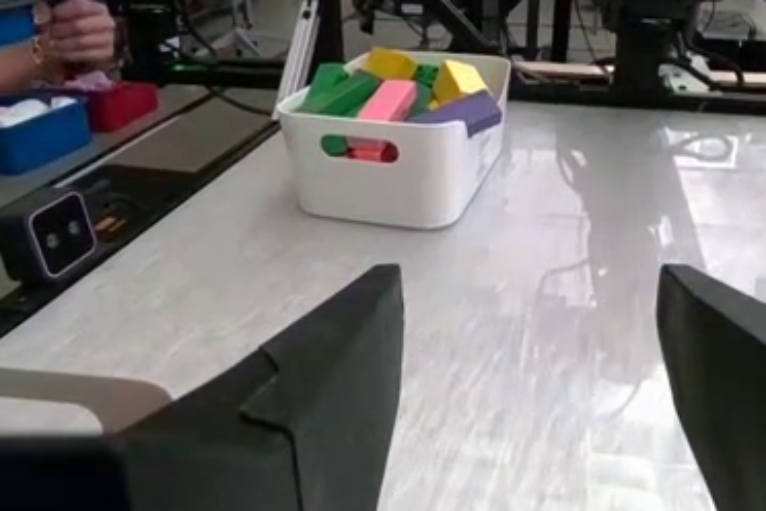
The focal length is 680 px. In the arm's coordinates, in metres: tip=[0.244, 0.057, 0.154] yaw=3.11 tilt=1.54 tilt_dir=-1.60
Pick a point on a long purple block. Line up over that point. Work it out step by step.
Long purple block: pixel (474, 108)
Spot straight below the gripper: below the picture
Offset right in the picture ~ 0.001 m
Offset up in the picture ~ 0.373 m
Picture right, in the arm's axes = (cos(yaw), sin(yaw)) = (cos(3.11), sin(3.11)) = (-1.000, 0.032)
Picture up, in the arm's axes = (-sin(yaw), cos(yaw)) = (-0.032, -1.000)
Move = offset right * picture right + offset up * picture up = 0.001 * (-1.000, 0.032) + 0.373 * (-0.032, -1.000) = (-0.013, -0.373) m
Goal = tip + move = (0.244, 0.057) + (-0.013, -0.373) = (0.231, -0.316) m
Length of the move = sqrt((-0.013)**2 + (-0.373)**2) = 0.373 m
Lined up to begin with (within 0.02 m)? 0.373 >= 0.02, so no
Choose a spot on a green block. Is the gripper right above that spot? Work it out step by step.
Green block: pixel (346, 95)
Spot straight below the gripper: below the picture
Offset right in the picture ~ -0.092 m
Offset up in the picture ~ 0.393 m
Picture right, in the arm's axes = (cos(yaw), sin(yaw)) = (cos(3.11), sin(3.11)) = (-1.000, 0.032)
Picture up, in the arm's axes = (-sin(yaw), cos(yaw)) = (-0.032, -1.000)
Move = offset right * picture right + offset up * picture up = -0.092 * (-1.000, 0.032) + 0.393 * (-0.032, -1.000) = (0.079, -0.396) m
Goal = tip + move = (0.244, 0.057) + (0.079, -0.396) = (0.323, -0.339) m
Length of the move = sqrt(0.079**2 + (-0.396)**2) = 0.404 m
Lined up (within 0.02 m)? 0.404 >= 0.02, so no
